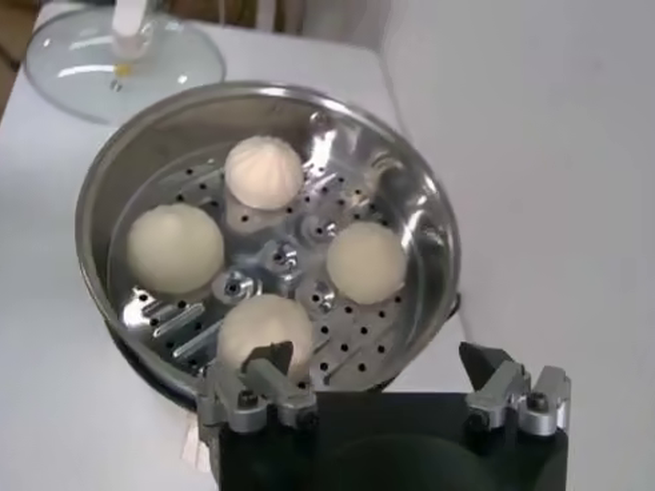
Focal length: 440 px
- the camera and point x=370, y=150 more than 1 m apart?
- nope
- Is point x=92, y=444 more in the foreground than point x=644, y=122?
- nope
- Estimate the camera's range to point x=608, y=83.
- 0.368 m
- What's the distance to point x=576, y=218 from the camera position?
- 0.405 m
